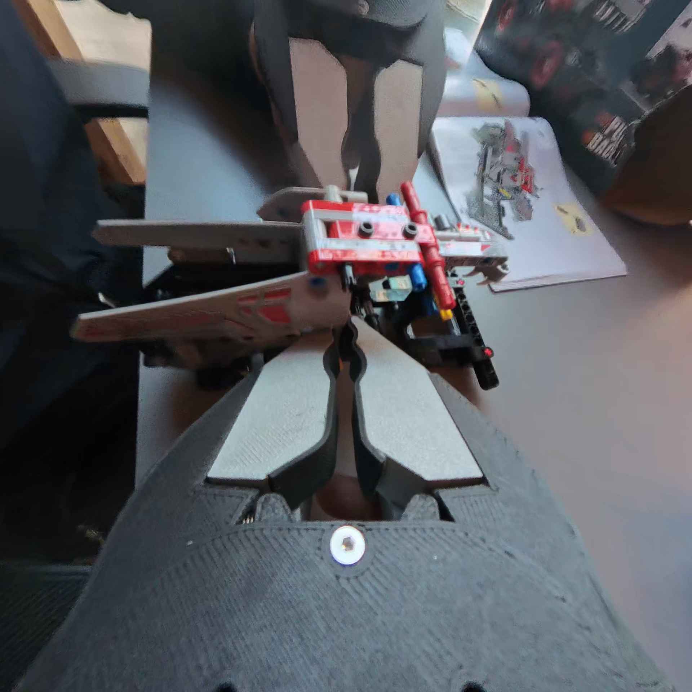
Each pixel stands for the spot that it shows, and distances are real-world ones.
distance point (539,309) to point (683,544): 14.9 cm
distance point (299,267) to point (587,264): 24.6 cm
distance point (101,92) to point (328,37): 38.7 cm
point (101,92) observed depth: 34.4 cm
